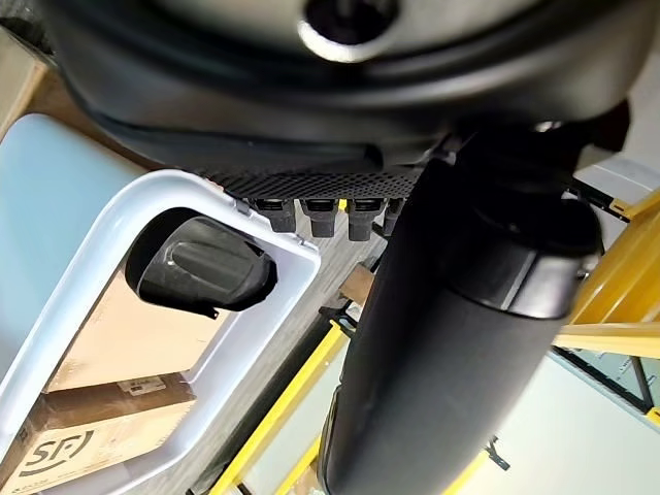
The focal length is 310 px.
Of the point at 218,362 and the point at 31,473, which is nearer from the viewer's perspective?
the point at 31,473

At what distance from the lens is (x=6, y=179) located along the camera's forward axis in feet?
1.242

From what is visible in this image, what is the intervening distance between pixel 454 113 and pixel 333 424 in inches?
2.94

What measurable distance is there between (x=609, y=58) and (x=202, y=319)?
0.575 metres

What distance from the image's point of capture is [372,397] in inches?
2.55

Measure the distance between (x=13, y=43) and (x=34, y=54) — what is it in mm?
39

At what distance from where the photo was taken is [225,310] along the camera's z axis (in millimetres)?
557

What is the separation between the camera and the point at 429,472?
6.9 cm

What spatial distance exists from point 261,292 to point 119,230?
0.324 metres

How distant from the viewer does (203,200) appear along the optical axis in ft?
1.041

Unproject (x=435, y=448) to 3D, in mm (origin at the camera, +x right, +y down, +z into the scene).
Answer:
(19, 39, 65)

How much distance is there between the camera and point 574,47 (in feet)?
0.136

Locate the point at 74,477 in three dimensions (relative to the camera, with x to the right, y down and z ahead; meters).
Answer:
(-0.415, 0.330, 0.470)

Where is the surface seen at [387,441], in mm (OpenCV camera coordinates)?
(9, 39, 67)

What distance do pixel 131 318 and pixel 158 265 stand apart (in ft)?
0.336

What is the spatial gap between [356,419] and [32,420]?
1.695 ft

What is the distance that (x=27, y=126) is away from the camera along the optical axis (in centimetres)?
39.2

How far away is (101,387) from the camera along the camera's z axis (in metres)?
0.470

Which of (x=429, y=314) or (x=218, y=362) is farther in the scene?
(x=218, y=362)

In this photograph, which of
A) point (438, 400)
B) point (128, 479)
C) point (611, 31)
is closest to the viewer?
point (611, 31)

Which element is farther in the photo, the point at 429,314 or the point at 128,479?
the point at 128,479

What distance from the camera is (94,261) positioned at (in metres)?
0.269

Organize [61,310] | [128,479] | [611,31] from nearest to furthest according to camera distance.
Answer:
[611,31], [61,310], [128,479]
